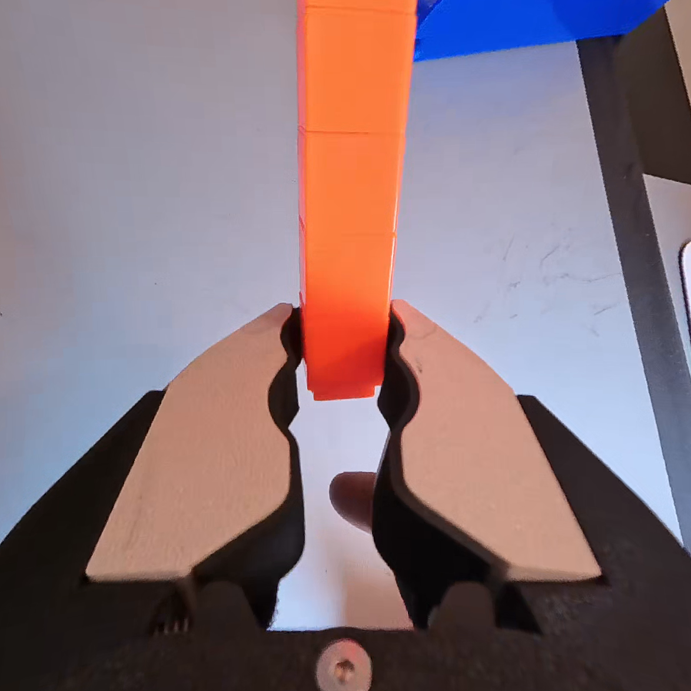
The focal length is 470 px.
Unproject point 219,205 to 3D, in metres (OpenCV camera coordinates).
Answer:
(-0.071, -0.079, 0.263)

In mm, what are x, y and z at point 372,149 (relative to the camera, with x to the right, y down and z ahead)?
(5, -38, 91)

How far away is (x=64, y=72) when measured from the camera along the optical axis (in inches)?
9.83

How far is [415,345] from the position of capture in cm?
10.7

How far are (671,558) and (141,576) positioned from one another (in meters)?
0.071

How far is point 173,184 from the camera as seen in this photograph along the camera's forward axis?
25.6 centimetres

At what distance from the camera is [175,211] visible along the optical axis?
253mm

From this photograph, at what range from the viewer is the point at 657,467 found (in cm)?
33.0

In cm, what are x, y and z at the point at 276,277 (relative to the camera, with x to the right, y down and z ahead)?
(-3.9, -3.9, 26.5)

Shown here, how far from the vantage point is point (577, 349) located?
1.084 feet

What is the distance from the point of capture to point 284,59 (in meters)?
0.302

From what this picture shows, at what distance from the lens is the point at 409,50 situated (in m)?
0.083

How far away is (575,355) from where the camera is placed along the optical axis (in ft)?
1.078
